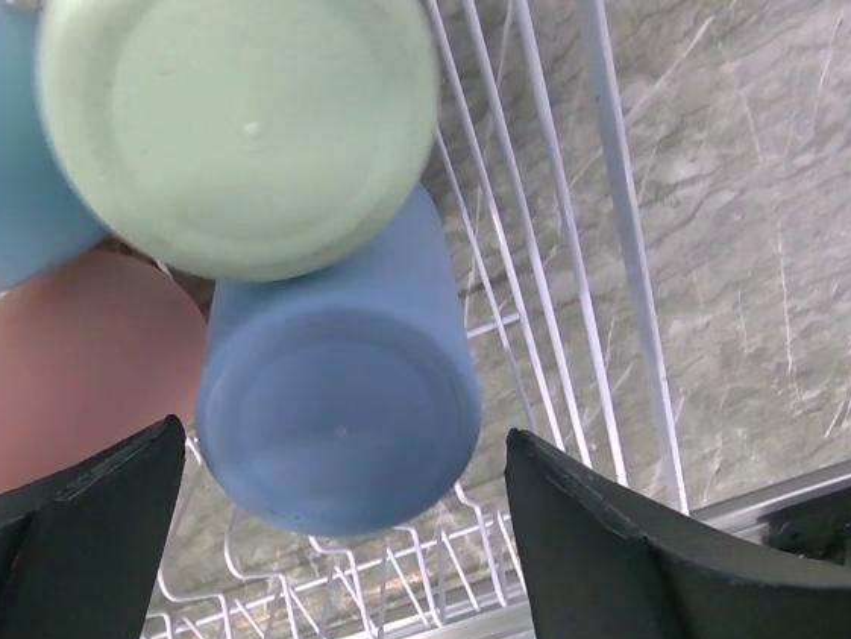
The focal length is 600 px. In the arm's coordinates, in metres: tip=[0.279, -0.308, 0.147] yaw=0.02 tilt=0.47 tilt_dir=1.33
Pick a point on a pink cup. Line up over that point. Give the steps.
Pink cup: at (85, 355)
Spot straight below the gripper: (344, 438)
Offset right in the image: about -0.073 m
Offset up in the image: about 0.007 m
Image right, in the arm's axes = (cos(yaw), sin(yaw)) = (cos(0.02), sin(0.02)) = (1.000, 0.020)
Image up, in the arm's axes = (-sin(yaw), cos(yaw)) = (-0.020, 1.000)
Move = offset right * image right + offset up * image up = -0.073 * (1.000, 0.020) + 0.007 * (-0.020, 1.000) = (-0.073, 0.006) m
Target = tip + move = (0.279, -0.308) + (-0.073, 0.006) = (0.206, -0.302) m
Distance to move = sqrt((-0.073)^2 + 0.006^2) = 0.073 m
Already lined up (within 0.02 m)? 0.073 >= 0.02, so no
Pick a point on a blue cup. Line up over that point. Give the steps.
Blue cup: at (337, 421)
Spot straight below the gripper: (344, 438)
Offset right in the image: about -0.003 m
Offset up in the image: about 0.017 m
Image right, in the arm's axes = (cos(yaw), sin(yaw)) = (cos(0.02), sin(0.02)) = (1.000, 0.020)
Image up, in the arm's axes = (-sin(yaw), cos(yaw)) = (-0.020, 1.000)
Move = offset right * image right + offset up * image up = -0.003 * (1.000, 0.020) + 0.017 * (-0.020, 1.000) = (-0.003, 0.017) m
Target = tip + move = (0.279, -0.308) + (-0.003, 0.017) = (0.276, -0.291) m
Distance to move = sqrt((-0.003)^2 + 0.017^2) = 0.017 m
Already lined up (within 0.02 m)? 0.017 < 0.02, so yes
